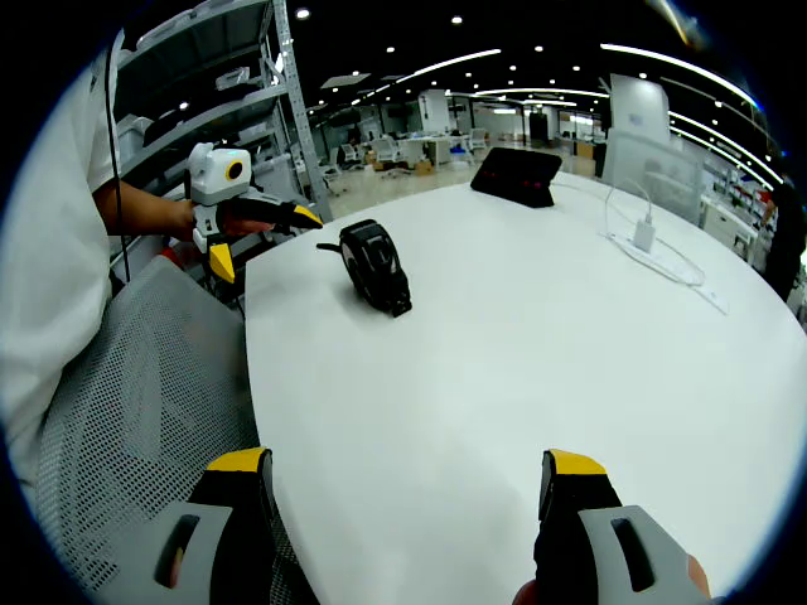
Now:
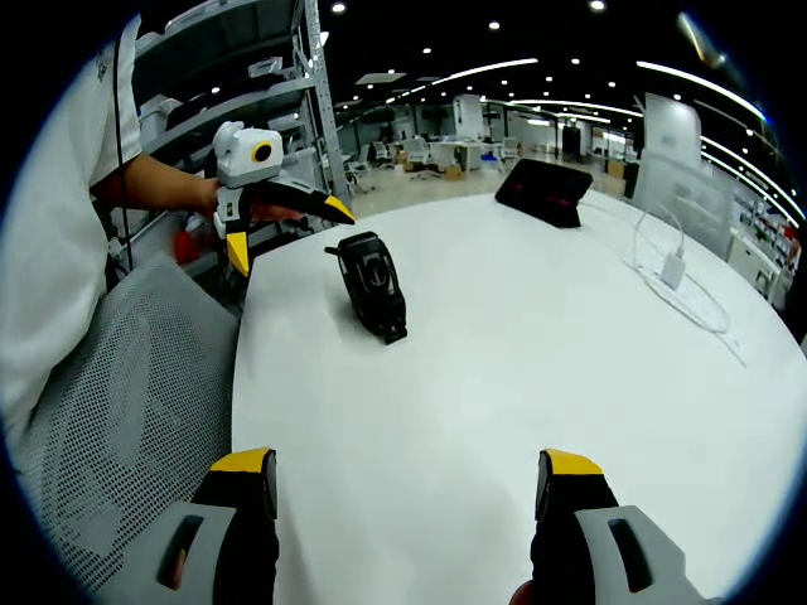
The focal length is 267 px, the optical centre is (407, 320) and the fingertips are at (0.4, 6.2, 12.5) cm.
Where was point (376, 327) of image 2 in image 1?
[383, 303]
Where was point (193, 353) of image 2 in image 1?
[202, 353]
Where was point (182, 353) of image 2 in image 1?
[191, 353]
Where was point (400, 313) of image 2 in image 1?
[403, 289]
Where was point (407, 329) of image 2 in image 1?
[412, 302]
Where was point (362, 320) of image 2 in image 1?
[369, 299]
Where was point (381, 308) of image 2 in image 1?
[386, 286]
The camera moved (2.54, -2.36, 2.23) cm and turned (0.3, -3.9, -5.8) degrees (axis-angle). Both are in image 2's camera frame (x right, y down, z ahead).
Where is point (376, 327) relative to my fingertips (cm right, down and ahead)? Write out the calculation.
In image 1: (383, 303)
Lens distortion: small
Without the rotation = (383, 303) rotated by (-0.3, 3.9, 5.8) degrees = (403, 303)
Shift in x = 403 - 376 = 27 px
Pixels from centre = 403 - 407 = -4 px
Depth = (focal length × move right - pixels from centre × move ahead) / shift = (267 × 2.54 - (-4) × 2.23) / 27 = (678.18 - (-8.92)) / 27 = 687.1 / 27 = 25.4 cm
Right of the camera = (x - centre x) × depth / focal length = (376 - 407) × 25.4 / 267 = -2.9 cm
Down from the camera = (y - centre y) × depth / focal length = (327 - 320) × 25.4 / 267 = 0.7 cm
Offset = (right, down, depth) - fingertips = (-2.9, 0.7, 25.4) - (0.4, 6.2, 12.5) = (-3.3, -5.5, 12.9) cm
Would the fingertips close on that exact spot? no
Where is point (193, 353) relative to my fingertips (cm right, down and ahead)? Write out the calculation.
In image 1: (202, 353)
Lens distortion: too large to triangulate
Estimated depth ≈ 22.6 cm
Right of the camera ≈ -23.9 cm
Down from the camera ≈ 3.6 cm
Offset = (right, down, depth) - fingertips = (-23.9, 3.6, 22.6) - (0.4, 6.2, 12.5) = (-24.3, -2.6, 10.1) cm
Would the fingertips close on that exact spot? no
